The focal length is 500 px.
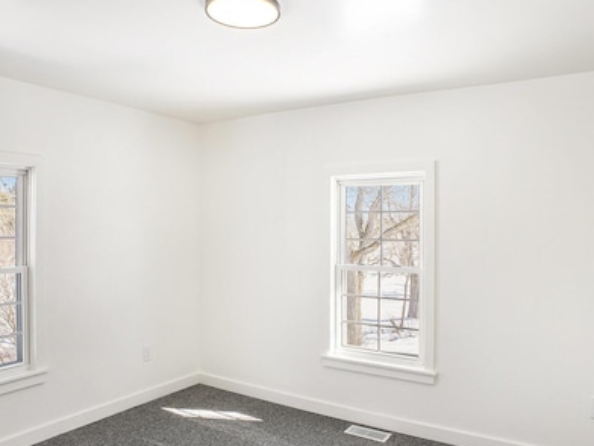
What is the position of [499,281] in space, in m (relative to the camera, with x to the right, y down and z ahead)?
(1.33, 0.38, 3.23)

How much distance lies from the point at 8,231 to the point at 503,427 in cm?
353

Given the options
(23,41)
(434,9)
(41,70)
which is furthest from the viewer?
(41,70)

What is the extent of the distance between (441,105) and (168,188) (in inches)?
94.5

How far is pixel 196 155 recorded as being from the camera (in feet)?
15.4

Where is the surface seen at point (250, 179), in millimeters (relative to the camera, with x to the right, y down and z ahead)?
(-400, -377, 4388)

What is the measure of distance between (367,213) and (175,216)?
1740mm

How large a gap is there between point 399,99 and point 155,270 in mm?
2454

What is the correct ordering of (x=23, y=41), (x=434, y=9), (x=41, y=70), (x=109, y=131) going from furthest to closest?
1. (x=109, y=131)
2. (x=41, y=70)
3. (x=23, y=41)
4. (x=434, y=9)

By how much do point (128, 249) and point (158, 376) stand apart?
1153 millimetres

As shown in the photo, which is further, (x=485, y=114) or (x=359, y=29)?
(x=485, y=114)

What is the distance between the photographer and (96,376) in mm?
3839

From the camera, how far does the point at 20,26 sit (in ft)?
8.05

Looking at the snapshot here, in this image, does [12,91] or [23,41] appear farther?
[12,91]

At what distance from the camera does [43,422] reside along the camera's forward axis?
3485 mm

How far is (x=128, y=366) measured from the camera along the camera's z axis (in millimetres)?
4080

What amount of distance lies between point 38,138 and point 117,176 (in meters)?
0.66

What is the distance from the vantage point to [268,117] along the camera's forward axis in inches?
169

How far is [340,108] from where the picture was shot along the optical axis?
3.90m

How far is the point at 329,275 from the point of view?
3968 mm

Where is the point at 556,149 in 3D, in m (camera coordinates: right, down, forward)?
(1.61, -0.46, 3.05)

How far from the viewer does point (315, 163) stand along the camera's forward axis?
13.2 feet

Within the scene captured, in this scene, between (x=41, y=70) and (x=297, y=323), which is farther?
(x=297, y=323)
